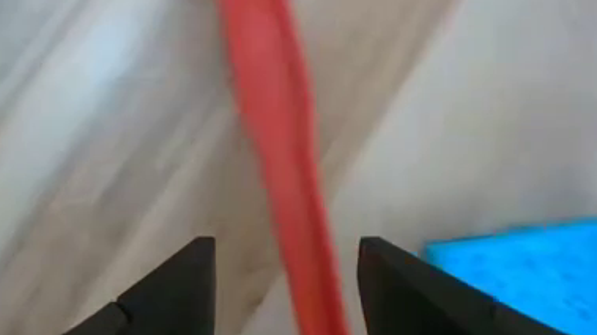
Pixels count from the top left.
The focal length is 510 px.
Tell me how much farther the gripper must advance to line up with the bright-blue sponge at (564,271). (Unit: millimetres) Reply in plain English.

The axial distance from the jaws to the bright-blue sponge at (564,271) is 32 millimetres.

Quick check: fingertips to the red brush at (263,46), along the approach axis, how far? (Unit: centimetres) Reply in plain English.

Projected onto the approach axis, the distance from the fingertips to the red brush at (263,46) comes to 5.8 centimetres.

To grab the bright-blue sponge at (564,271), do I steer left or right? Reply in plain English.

Relative to the gripper, the bright-blue sponge at (564,271) is on the right.

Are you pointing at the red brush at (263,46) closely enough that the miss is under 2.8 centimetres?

No

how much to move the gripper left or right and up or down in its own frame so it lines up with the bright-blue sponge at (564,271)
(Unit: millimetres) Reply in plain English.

The in-plane displacement from the gripper axis to the bright-blue sponge at (564,271) amounts to 83 millimetres right and 21 millimetres down.

